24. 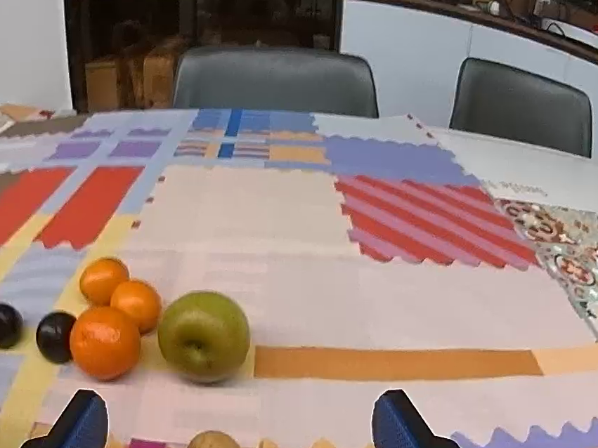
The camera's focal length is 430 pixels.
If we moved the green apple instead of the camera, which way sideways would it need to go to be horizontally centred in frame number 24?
right
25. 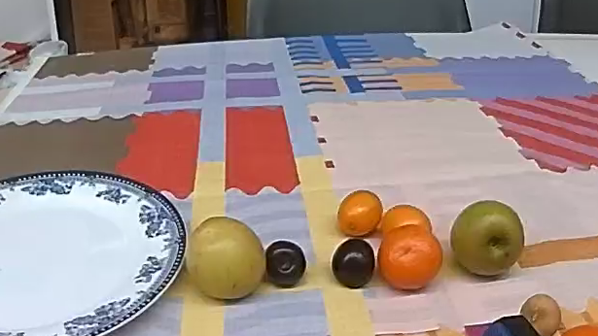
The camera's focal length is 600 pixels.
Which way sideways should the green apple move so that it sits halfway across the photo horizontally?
left
